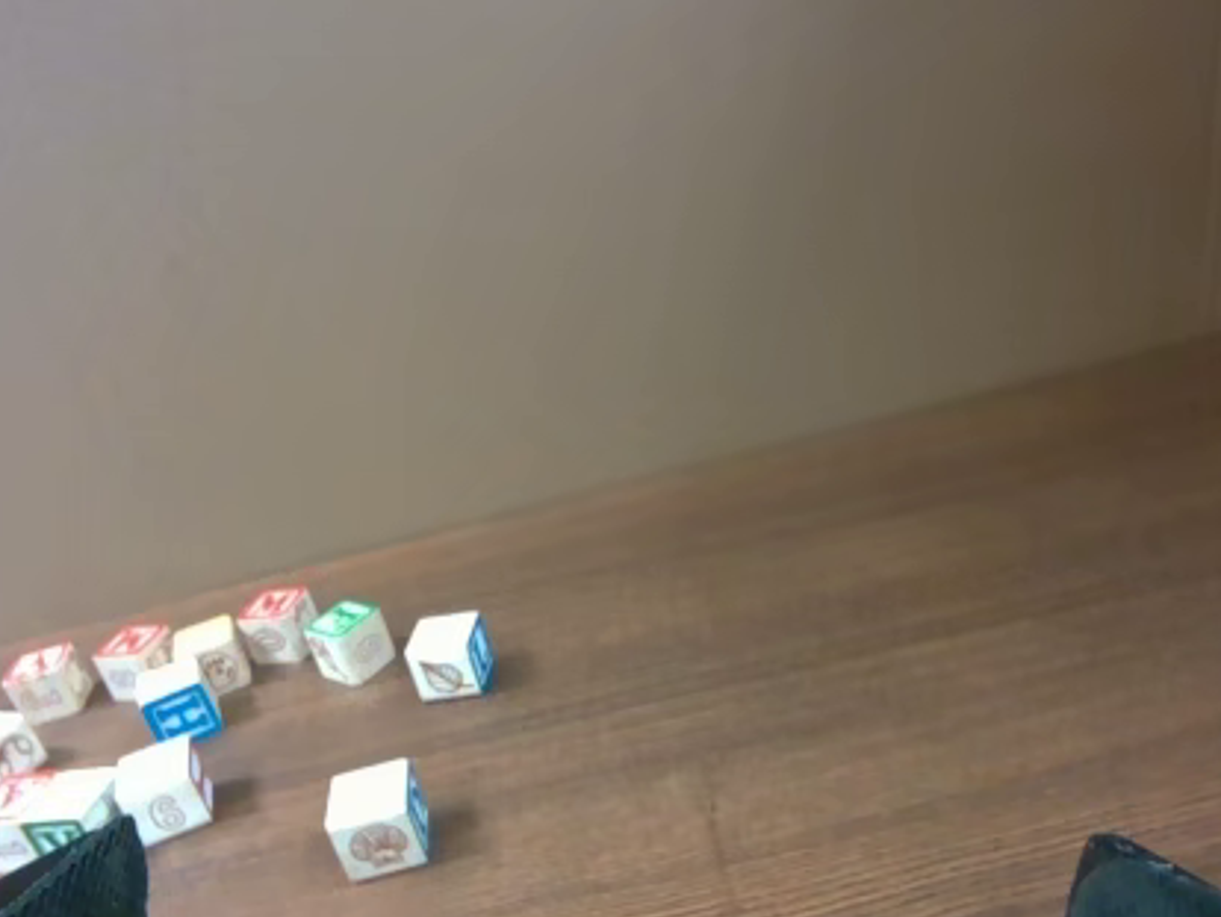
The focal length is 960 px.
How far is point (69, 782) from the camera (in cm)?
40.7
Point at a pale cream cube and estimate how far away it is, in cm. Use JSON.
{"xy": [376, 824], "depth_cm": 34.7}
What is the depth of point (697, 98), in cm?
54.5
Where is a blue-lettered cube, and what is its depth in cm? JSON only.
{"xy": [449, 647], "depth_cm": 44.3}
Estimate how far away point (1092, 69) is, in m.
0.570
